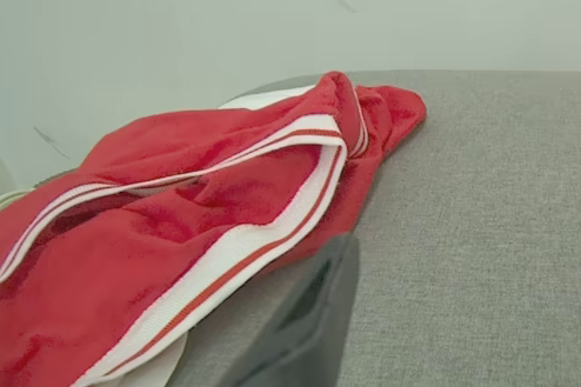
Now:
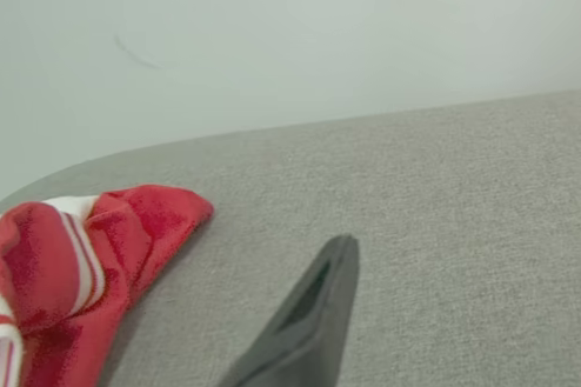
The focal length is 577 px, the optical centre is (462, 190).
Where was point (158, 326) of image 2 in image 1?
[395, 182]
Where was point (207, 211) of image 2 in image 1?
[424, 114]
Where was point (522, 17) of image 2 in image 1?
out of view
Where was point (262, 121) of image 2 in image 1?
[432, 69]
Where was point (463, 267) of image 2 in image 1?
out of view
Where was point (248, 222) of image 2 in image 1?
[453, 128]
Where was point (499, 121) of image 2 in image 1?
out of view
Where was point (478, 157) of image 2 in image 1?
out of view
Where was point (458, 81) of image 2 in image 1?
out of view
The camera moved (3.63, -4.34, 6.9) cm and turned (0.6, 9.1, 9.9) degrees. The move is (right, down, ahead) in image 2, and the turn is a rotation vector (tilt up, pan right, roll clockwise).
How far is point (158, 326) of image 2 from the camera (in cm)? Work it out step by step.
In image 1: (395, 182)
Lens distortion: small
Without the rotation = (395, 182) rotated by (-0.6, -9.1, -9.9) degrees = (300, 208)
Parallax in x = 300 - 158 = 142 px
Pixels from centre = 300 - 462 = -162 px
Depth = (focal length * move right - pixels from centre * move ahead) / parallax = (577 * 3.63 - (-162) * 6.9) / 142 = (2094.51 - (-1117.8)) / 142 = 3212.31 / 142 = 22.6 cm
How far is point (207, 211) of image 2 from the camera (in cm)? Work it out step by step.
In image 1: (424, 114)
Lens distortion: small
Without the rotation = (424, 114) rotated by (-0.6, -9.1, -9.9) degrees = (318, 134)
Parallax in x = 318 - 207 = 111 px
Pixels from centre = 318 - 462 = -144 px
Depth = (focal length * move right - pixels from centre * move ahead) / parallax = (577 * 3.63 - (-144) * 6.9) / 111 = (2094.51 - (-993.6)) / 111 = 3088.11 / 111 = 27.8 cm
